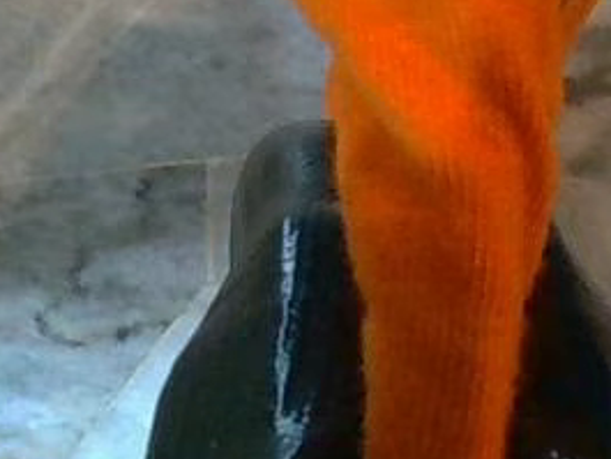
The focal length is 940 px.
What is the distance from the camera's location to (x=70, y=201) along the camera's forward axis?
0.68 meters

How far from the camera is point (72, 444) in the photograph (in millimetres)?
673

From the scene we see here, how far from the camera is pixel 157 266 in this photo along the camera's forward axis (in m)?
0.67

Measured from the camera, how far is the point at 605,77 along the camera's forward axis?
25.80 inches

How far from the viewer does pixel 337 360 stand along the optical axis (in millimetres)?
63

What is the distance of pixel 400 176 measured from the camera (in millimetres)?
58

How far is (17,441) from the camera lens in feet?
2.22

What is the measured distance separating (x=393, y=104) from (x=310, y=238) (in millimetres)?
14

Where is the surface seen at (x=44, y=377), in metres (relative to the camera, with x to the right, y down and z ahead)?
(-0.184, 0.103, 0.677)

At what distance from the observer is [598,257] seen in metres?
0.65

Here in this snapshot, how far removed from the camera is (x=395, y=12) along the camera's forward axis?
5.8 cm

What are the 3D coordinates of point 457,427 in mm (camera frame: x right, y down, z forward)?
(9, 12, 58)

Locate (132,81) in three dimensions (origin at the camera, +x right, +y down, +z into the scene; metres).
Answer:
(-0.128, -0.109, 0.682)
